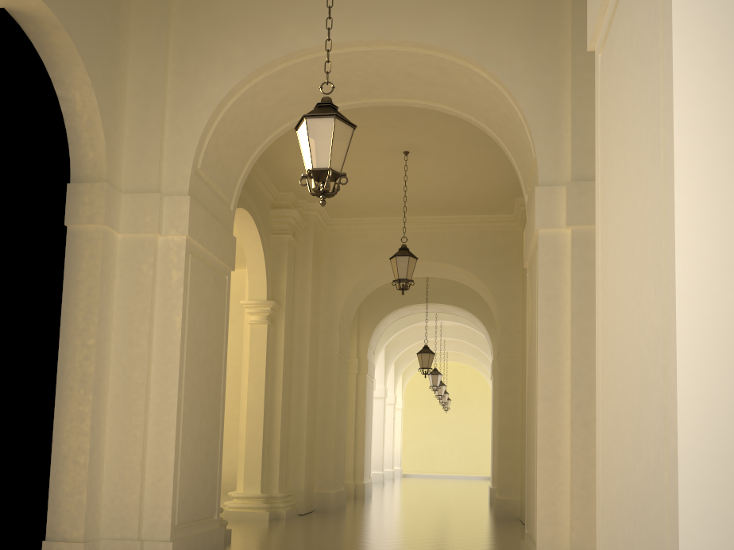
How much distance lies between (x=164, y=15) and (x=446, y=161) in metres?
6.20

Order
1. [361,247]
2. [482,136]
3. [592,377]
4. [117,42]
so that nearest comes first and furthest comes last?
1. [592,377]
2. [117,42]
3. [482,136]
4. [361,247]

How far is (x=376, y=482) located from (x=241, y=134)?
21851mm

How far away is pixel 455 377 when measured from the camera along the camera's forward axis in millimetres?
41367

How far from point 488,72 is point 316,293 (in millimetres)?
8716

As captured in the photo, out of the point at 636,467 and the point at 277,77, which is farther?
the point at 277,77

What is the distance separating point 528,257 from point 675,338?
18.9ft

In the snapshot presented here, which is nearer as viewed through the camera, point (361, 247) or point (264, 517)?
point (264, 517)

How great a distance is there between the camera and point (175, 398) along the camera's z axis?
7027 millimetres

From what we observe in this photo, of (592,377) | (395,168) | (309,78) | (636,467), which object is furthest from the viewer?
(395,168)

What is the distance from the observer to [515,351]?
14983mm

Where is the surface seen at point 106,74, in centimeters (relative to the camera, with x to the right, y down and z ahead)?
(-262, -199, 743)

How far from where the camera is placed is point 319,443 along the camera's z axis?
1512 cm

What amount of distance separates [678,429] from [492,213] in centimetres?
1368

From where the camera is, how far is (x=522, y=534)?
11.5m

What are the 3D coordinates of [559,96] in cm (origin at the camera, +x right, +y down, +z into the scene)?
(190, -173, 722)

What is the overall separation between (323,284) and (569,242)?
965 centimetres

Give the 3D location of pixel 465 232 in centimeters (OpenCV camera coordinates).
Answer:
(219, -93, 1584)

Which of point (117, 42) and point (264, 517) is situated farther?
point (264, 517)

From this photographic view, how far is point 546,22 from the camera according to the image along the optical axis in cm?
743

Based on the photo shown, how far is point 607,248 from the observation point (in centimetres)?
335

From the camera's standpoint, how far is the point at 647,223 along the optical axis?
2611mm

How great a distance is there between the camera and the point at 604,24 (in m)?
3.67
